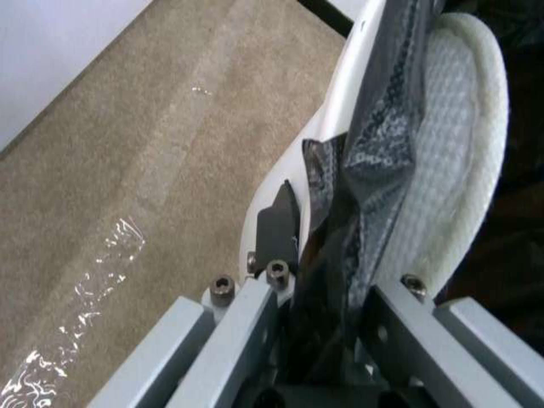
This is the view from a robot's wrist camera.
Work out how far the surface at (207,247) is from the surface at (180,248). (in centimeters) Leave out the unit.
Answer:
4.3
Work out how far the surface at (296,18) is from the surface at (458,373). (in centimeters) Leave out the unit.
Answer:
95.7
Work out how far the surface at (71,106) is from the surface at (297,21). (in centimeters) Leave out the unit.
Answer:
67.4
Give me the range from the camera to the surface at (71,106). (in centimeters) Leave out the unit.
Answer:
46.7
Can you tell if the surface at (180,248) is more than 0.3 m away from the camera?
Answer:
yes
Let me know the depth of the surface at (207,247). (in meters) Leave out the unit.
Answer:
0.470
